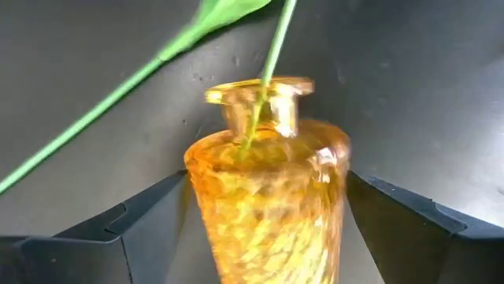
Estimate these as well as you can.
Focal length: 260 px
Tell me the sideways distance I'd have to cover to line up with the green stem @ (287,11). Answer in cm. -> right 1.1
How far above or below the gripper's pointing line is the green stem @ (287,11) in the wrist camera image in cm? -> up 7.3
How far ahead of the fingertips, along the approach axis, is the green stem @ (287,11) in cm? Digits only. -> 6.6
